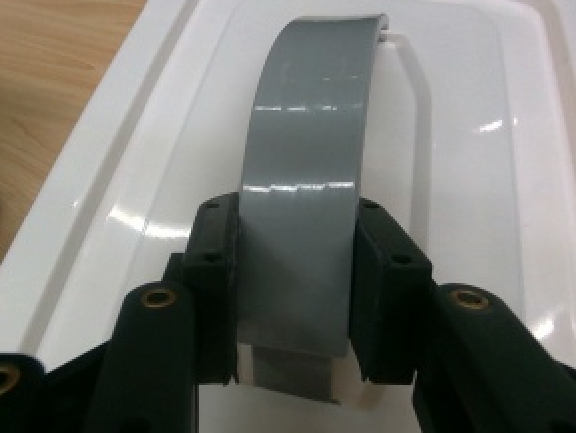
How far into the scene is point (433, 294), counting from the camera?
~7.7 cm

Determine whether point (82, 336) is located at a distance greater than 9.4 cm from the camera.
yes

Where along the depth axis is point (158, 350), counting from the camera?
~5.9 cm

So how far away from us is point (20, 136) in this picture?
~25.2 cm

